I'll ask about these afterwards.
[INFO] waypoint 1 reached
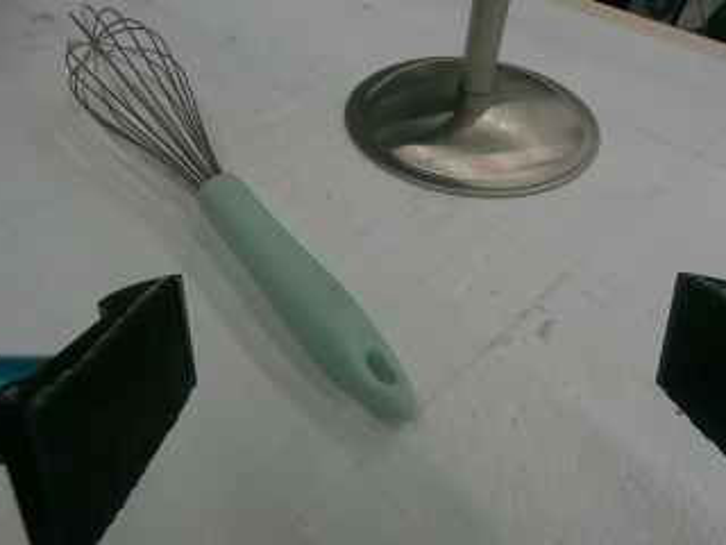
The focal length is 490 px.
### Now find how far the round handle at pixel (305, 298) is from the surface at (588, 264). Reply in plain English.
I get 125 mm.

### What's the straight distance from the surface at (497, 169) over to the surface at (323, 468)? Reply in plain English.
Somewhere around 169 mm.

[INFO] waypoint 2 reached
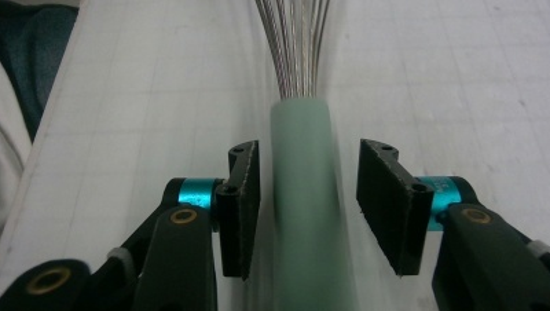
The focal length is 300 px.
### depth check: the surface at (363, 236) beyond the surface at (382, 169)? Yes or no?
yes

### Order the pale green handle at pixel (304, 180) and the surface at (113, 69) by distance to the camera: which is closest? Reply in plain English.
Going with the pale green handle at pixel (304, 180).

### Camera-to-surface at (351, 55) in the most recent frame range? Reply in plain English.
142 mm from the camera.

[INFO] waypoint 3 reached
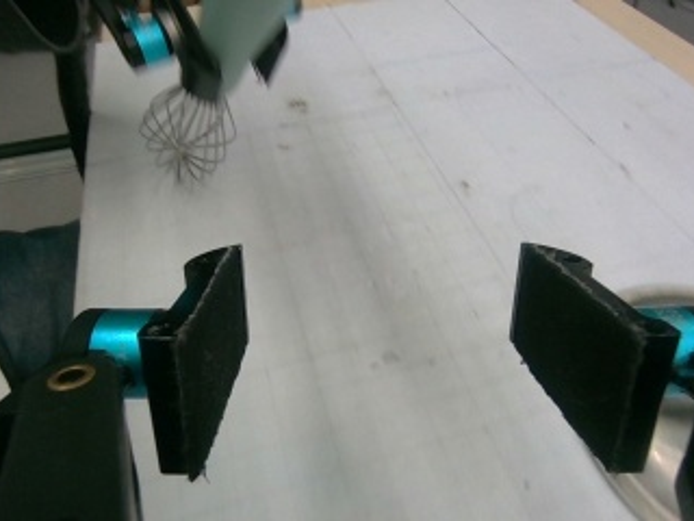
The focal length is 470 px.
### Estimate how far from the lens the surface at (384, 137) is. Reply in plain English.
About 364 mm.

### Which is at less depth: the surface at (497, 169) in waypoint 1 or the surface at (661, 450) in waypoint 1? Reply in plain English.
The surface at (661, 450) in waypoint 1 is in front.

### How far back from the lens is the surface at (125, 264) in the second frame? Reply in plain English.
The depth is 59 mm.

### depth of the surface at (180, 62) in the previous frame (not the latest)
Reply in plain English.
The camera is 147 mm from the surface at (180, 62) in the previous frame (not the latest).

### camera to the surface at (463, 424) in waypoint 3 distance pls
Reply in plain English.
That's 225 mm.

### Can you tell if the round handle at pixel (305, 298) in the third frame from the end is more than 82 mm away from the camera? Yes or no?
yes

